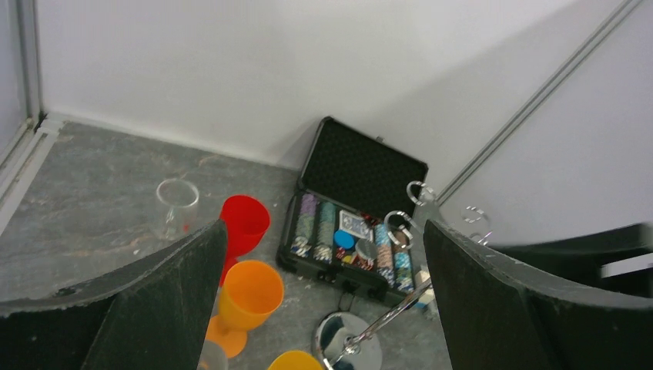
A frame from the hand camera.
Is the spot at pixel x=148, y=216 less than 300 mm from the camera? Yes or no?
No.
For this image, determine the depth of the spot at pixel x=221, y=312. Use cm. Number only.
45.2
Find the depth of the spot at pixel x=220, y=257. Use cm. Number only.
13.8
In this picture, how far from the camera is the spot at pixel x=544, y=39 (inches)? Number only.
34.0
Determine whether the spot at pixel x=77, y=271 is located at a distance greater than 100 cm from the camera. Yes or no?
No.
